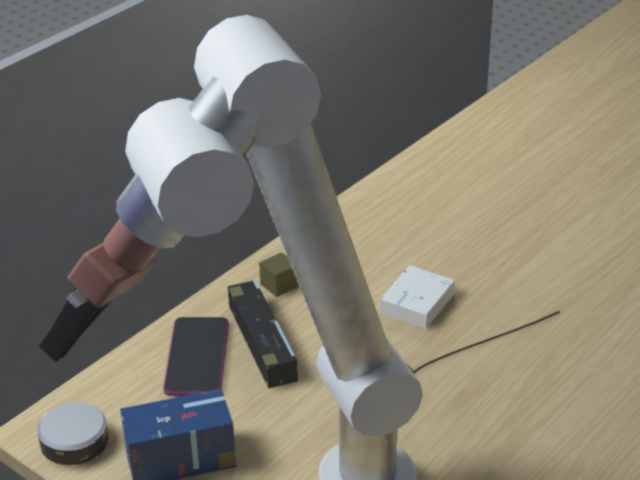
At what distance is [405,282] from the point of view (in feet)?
6.266

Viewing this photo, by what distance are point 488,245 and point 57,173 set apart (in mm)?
668

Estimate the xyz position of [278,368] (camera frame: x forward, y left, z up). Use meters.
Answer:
(1.756, 0.054, -0.167)

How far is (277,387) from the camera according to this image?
5.819 feet

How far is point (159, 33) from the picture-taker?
2.149 metres

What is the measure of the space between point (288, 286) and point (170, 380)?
248 millimetres

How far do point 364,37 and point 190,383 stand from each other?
1.043 metres

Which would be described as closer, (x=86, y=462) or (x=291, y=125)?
(x=291, y=125)

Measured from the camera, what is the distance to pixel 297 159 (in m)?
1.271

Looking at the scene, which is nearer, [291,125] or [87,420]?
[291,125]

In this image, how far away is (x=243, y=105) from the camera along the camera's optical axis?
1.196 metres

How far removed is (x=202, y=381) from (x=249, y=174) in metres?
0.649

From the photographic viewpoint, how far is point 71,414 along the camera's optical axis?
5.530 feet

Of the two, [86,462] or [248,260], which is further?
[248,260]

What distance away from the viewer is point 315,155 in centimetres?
128.8

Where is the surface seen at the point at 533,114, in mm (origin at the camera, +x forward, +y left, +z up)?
(2332, -367, 216)

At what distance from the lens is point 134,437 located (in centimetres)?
159.6
